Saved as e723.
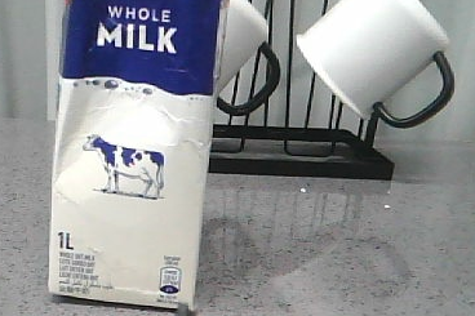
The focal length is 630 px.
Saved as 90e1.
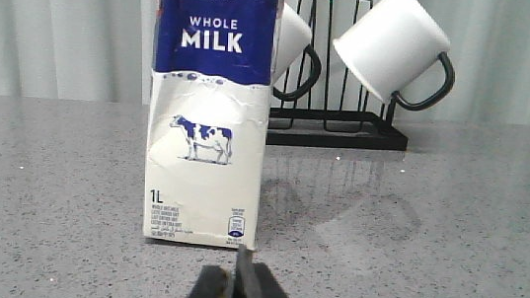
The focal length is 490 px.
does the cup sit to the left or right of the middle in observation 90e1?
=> right
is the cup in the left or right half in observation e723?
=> right
